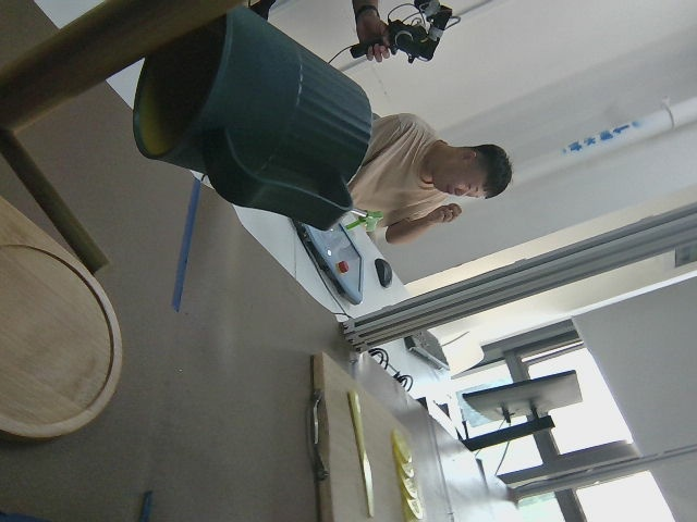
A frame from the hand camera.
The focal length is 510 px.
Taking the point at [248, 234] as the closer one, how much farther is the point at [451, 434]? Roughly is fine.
approximately 0.62 m
